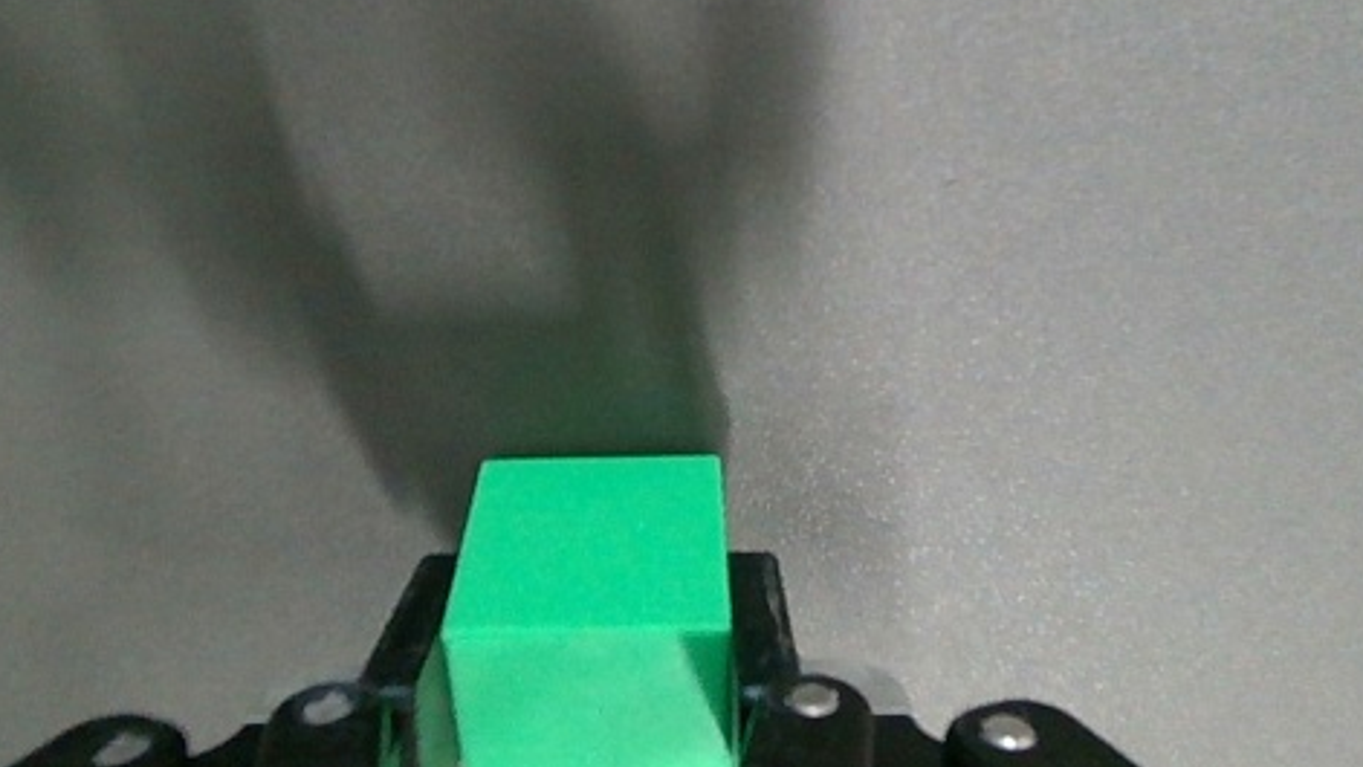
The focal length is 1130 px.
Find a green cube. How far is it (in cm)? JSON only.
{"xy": [591, 649], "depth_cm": 13.2}
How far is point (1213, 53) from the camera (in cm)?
13.8
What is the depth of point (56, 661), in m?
0.178
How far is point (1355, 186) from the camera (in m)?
0.146
